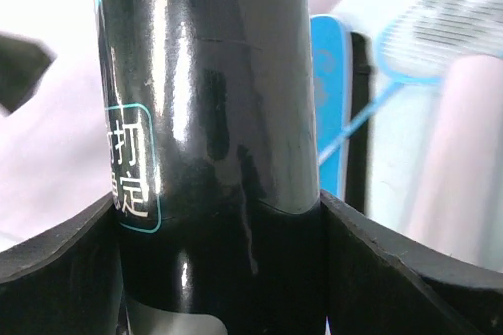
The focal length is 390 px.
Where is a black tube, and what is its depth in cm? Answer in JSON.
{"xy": [204, 15], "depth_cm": 9.7}
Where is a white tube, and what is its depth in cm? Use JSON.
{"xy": [445, 221], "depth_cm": 32.5}
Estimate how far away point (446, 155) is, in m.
0.36
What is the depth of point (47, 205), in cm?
80.5
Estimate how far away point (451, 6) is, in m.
0.53
